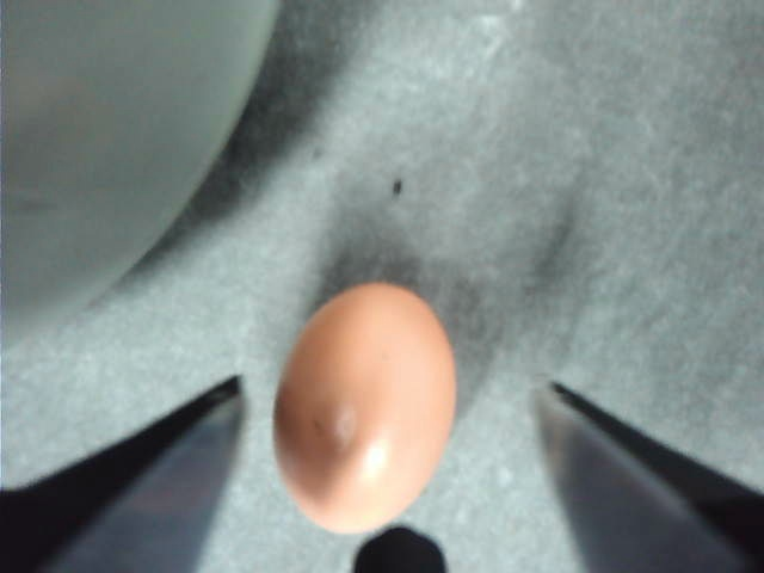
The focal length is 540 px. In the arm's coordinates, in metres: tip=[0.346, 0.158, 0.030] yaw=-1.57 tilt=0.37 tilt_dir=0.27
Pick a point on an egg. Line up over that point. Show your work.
Egg: at (367, 388)
Where the gripper would land: (390, 388)
Gap right in the picture ≈ -0.004 m
Gap up in the picture ≈ 0.003 m
Picture right, in the arm's axes = (cos(yaw), sin(yaw)) = (cos(-1.57), sin(-1.57)) = (0.001, -1.000)
Picture up, in the arm's axes = (-sin(yaw), cos(yaw)) = (1.000, 0.001)
Move = gap right × picture right + gap up × picture up = -0.004 × (0.001, -1.000) + 0.003 × (1.000, 0.001) = (0.003, 0.004) m
Target = tip + move = (0.346, 0.158) + (0.003, 0.004) = (0.349, 0.162) m
Length of the move = √(0.003² + 0.004²) = 0.005 m
Lined up already (within 0.02 m)? 0.005 < 0.02, so yes
